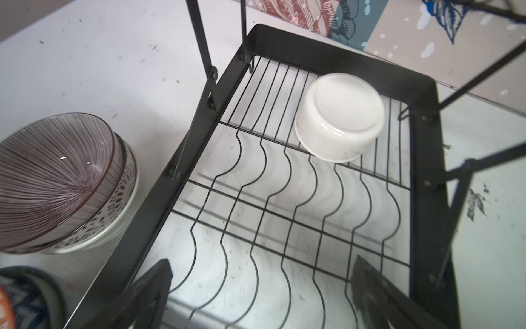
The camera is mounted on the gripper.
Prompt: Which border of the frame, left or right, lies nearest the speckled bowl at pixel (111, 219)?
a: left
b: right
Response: a

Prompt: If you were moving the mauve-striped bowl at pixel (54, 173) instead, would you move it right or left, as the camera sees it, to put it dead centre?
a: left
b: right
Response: b

